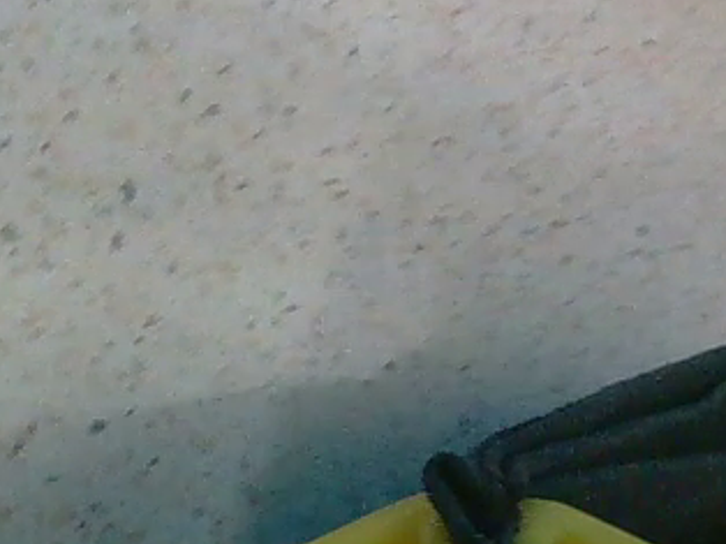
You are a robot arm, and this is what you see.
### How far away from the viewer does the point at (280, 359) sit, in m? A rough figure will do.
0.22 metres or so.

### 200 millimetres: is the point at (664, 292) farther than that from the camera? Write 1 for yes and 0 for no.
1

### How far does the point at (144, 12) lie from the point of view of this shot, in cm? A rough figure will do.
22 centimetres from the camera.

